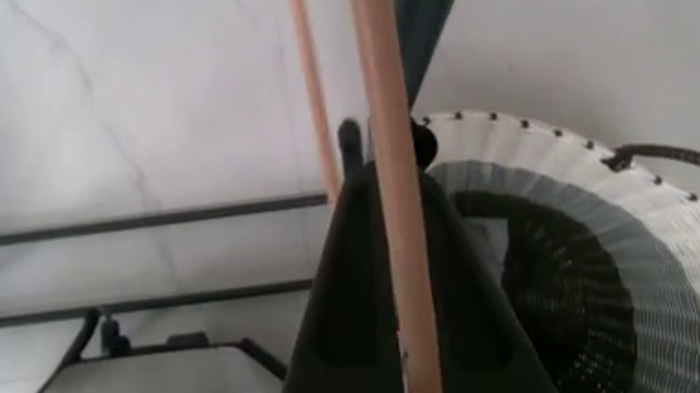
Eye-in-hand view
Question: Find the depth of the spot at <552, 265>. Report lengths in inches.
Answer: 37.3

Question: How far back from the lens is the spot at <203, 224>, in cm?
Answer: 102.4

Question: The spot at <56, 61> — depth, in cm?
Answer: 104.9

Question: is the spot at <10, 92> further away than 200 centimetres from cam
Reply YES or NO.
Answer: NO.

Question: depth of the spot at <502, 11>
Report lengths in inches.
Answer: 41.7

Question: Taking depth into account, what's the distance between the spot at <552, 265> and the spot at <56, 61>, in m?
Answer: 0.923

